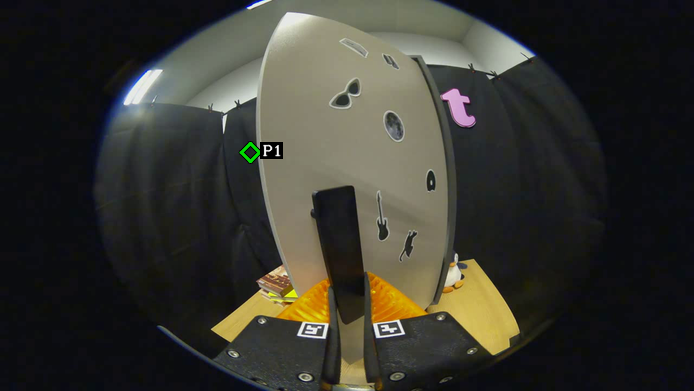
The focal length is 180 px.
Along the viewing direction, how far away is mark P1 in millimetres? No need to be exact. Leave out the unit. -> 754
